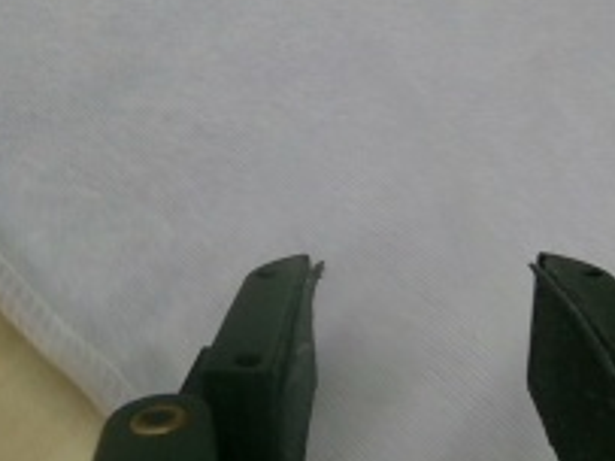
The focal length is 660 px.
Compute the depth of the surface at (119, 150) in camera coordinates. (Unit: inches) Answer: 6 inches
How far away from the viewer does the towel at (477, 101) sit? (Unit: inches) Answer: 7 inches
Out of the surface at (165, 53) and the surface at (422, 289), which one is the farther away? Answer: the surface at (165, 53)
Identify the one closer to the camera: the surface at (458, 235) or the surface at (422, 43). Answer: the surface at (458, 235)
how far is it the surface at (295, 207) to the towel at (477, 101)
(Unit: inches) Answer: 3 inches
What's the depth to the surface at (295, 207)? (Unit: inches) Answer: 6 inches
What's the depth of the surface at (395, 162) in this frame? (Unit: inches) Answer: 7 inches
